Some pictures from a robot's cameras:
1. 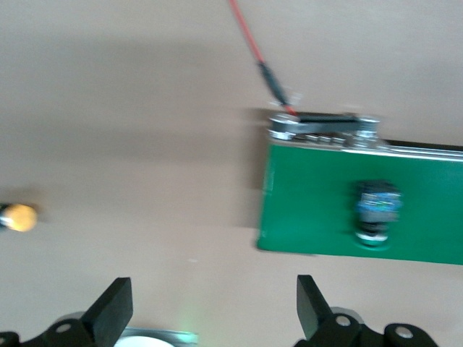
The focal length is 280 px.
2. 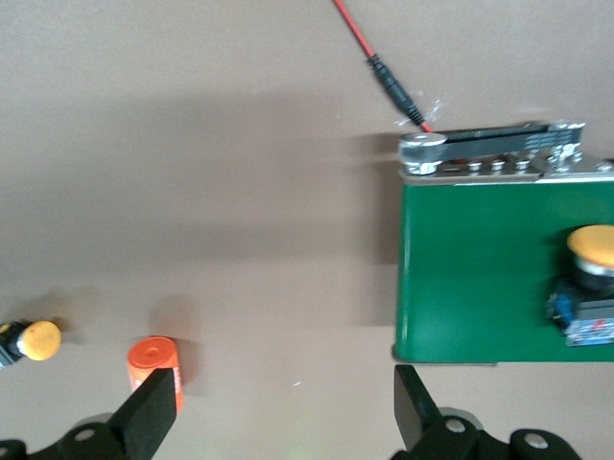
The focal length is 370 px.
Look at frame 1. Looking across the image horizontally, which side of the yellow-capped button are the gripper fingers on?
Right
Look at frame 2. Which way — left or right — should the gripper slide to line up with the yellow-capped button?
Right
